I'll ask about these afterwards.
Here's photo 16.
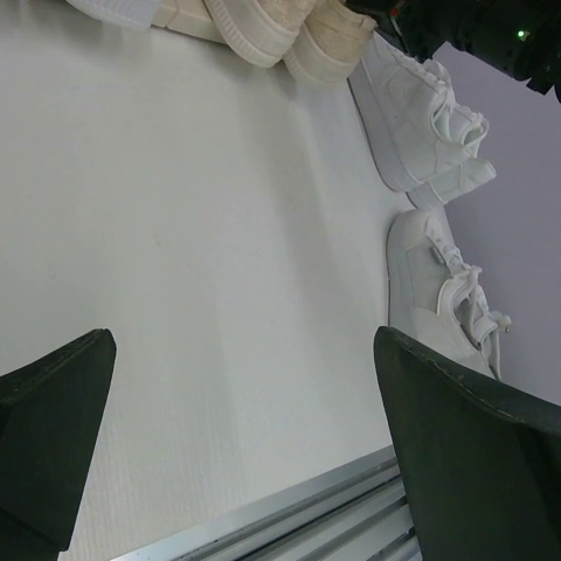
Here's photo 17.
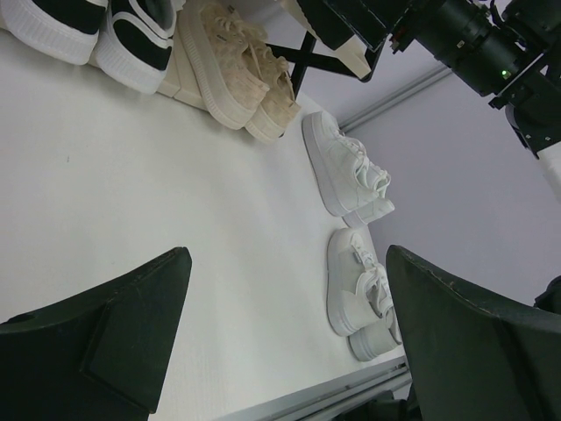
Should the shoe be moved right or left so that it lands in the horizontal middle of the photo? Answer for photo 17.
right

